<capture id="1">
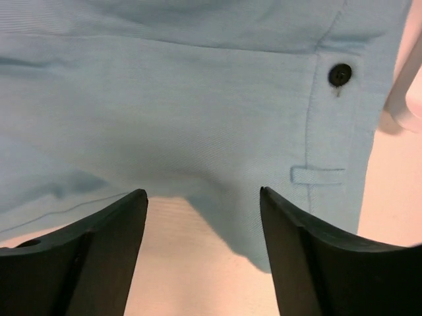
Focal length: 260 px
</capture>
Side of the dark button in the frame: right.
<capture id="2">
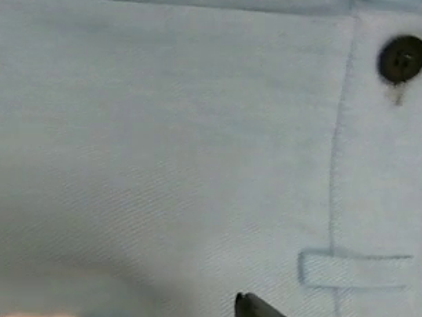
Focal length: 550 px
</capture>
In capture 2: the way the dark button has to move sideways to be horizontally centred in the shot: left.
